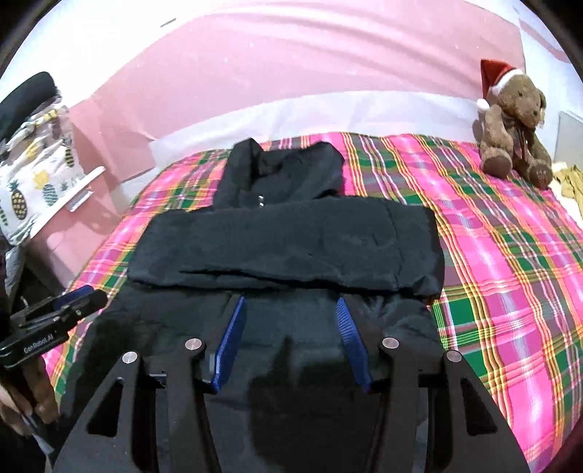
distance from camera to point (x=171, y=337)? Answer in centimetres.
22.9 centimeters
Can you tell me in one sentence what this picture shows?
Two robotic grippers with blue-tipped fingers, and another device at the left edge, are over a dark garment partly folded on a brightly checked bedspread, with a teddy bear in the background.
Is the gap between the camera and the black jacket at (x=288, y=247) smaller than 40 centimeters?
Yep
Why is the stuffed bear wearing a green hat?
The bear's hat is actually red with white trim.
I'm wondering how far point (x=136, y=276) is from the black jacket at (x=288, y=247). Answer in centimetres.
26.2 centimeters
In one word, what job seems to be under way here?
Folding
